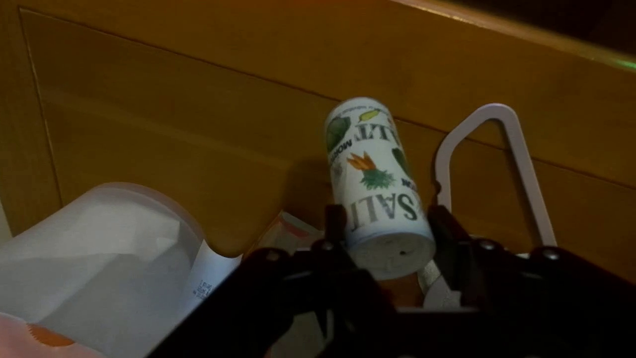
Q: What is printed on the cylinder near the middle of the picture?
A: It has the word SALT along with colourful pictures of vegetables.
Q: Give an estimate of the distance between point (432, 87) and the white container near (374, 171). In cm, please. Leave out the unit.
A: 14.2
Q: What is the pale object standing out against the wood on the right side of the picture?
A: It is a pale, angular loop that looks like a handle.
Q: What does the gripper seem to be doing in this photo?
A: It seems to be grasping or holding a small cylindrical shaker.
